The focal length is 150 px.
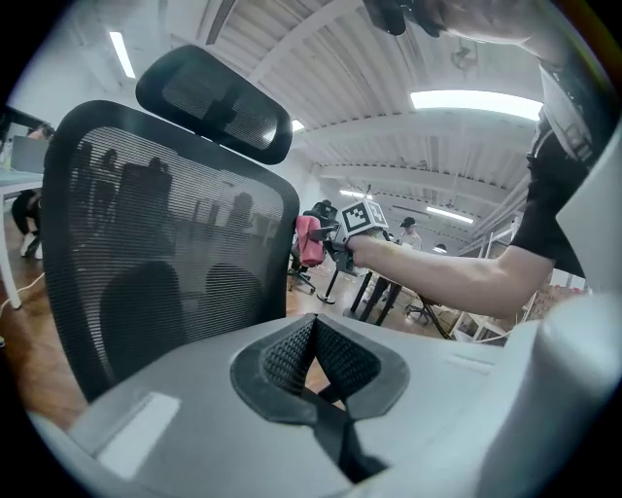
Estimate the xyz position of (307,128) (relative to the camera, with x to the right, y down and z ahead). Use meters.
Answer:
(-0.149, -2.599, 2.760)

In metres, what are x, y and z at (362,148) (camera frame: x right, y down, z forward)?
(1.075, -2.157, 2.819)

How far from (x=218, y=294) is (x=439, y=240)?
6.029 meters

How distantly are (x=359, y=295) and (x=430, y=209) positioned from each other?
9.813 ft

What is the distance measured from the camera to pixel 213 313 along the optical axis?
8.40 inches

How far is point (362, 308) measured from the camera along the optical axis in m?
2.153

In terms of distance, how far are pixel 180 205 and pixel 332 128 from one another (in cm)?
314.6

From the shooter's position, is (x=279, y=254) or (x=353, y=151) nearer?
(x=279, y=254)

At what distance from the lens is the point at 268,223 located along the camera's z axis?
1.075ft

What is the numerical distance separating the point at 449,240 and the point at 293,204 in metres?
5.865

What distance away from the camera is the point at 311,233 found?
397 millimetres

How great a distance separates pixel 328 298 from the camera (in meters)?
2.091

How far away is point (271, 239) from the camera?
0.337 meters

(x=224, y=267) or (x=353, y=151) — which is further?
(x=353, y=151)

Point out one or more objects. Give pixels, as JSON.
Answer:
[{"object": "office chair", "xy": [165, 253]}]

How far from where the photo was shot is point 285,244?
37.2 cm

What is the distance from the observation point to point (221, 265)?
235 mm
